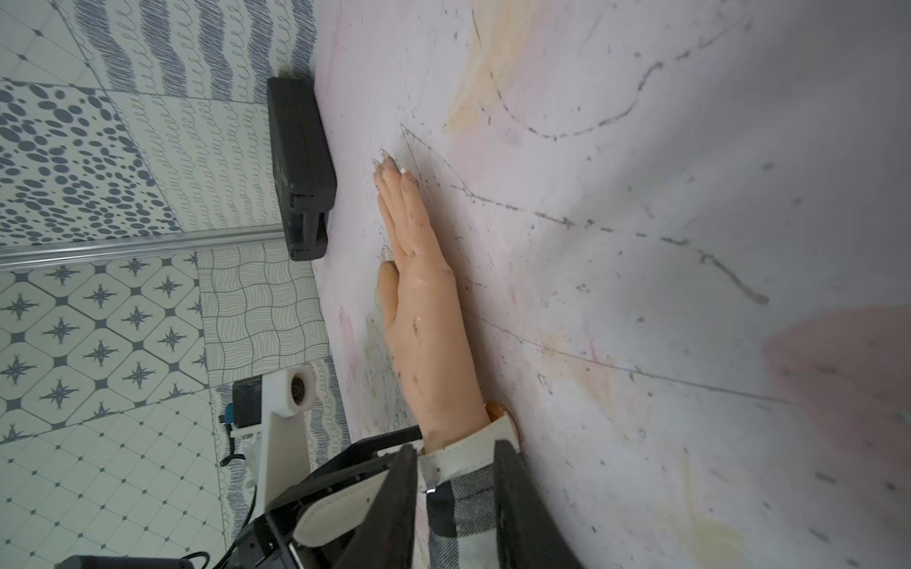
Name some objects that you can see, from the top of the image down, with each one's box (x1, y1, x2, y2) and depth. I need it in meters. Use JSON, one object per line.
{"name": "black plastic case", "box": [267, 78, 337, 261], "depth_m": 0.434}
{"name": "mannequin hand", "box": [374, 158, 490, 453], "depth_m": 0.174}

